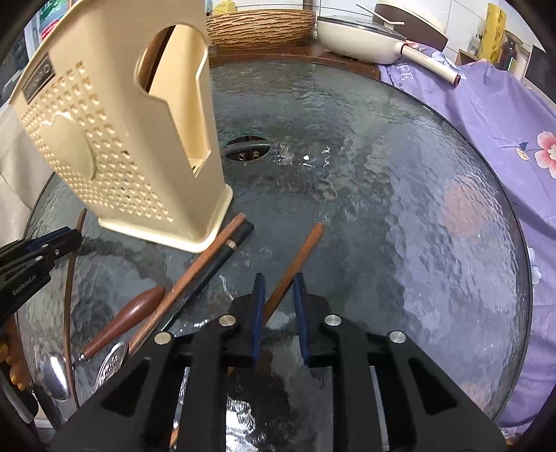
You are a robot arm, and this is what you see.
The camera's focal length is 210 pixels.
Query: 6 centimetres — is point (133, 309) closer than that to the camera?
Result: No.
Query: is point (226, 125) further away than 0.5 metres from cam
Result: No.
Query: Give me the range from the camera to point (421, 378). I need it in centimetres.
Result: About 4 centimetres from the camera.
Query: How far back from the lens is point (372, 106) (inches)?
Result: The camera is 11 inches from point (372, 106).
